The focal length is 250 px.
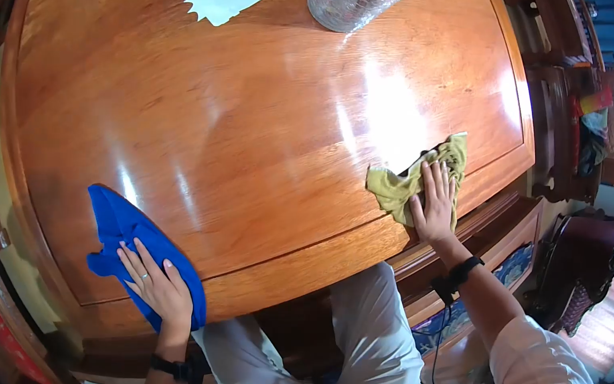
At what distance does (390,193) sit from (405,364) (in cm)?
36.6

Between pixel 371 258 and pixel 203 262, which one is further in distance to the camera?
pixel 371 258

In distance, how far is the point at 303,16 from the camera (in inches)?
12.91

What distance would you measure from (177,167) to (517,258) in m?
1.19

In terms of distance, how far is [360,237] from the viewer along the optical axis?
1.444 ft

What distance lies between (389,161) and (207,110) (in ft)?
1.03

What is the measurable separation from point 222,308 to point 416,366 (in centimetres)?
41.9

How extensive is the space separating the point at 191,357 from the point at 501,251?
121.8 cm

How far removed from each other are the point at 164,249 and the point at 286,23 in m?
0.41

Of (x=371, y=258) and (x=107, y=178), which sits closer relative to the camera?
(x=107, y=178)

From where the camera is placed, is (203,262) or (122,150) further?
(203,262)

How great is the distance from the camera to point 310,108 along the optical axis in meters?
0.37

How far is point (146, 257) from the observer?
0.33 meters

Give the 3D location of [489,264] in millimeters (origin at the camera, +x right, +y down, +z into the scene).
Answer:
(653, 278, 682)

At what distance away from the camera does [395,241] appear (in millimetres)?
464

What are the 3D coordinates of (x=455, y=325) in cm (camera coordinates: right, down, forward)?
(53.6, 50.4, 69.0)

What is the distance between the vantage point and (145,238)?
334 mm

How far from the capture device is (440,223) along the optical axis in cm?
42.4

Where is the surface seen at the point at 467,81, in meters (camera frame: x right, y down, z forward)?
(0.367, -0.246, 0.434)

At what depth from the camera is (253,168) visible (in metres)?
0.36

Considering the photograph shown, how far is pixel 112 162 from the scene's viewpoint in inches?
12.04
